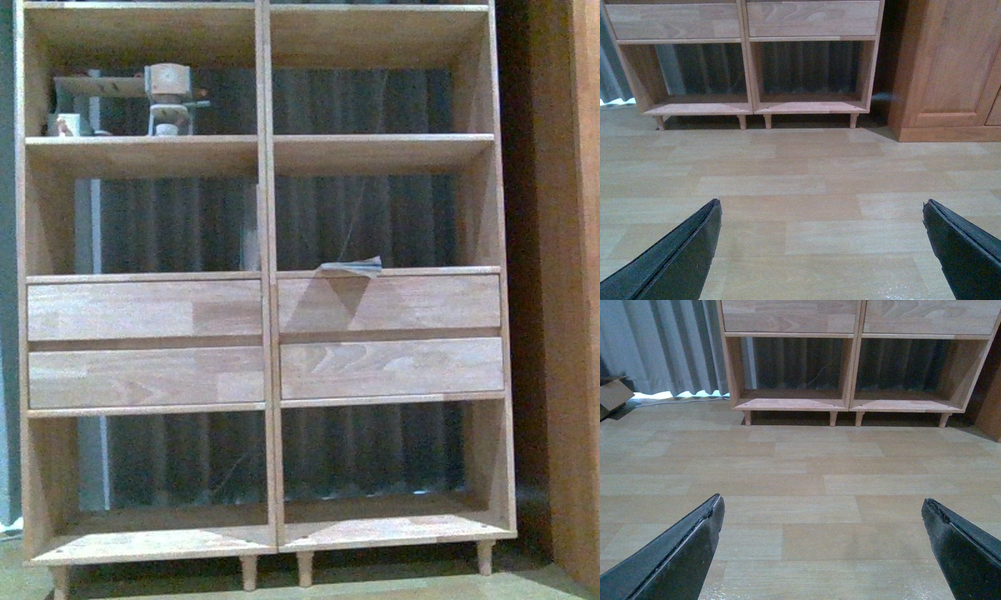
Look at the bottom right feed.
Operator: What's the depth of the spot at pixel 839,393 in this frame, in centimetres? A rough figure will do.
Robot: 148 cm
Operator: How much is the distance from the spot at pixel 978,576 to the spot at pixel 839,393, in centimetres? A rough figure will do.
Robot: 147 cm
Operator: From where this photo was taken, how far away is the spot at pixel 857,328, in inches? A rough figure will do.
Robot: 41 in
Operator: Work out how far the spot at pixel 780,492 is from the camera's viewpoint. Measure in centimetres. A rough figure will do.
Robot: 89 cm
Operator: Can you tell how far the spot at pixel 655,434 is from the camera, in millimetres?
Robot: 1229 mm
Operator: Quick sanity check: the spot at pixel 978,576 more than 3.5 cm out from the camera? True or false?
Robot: true
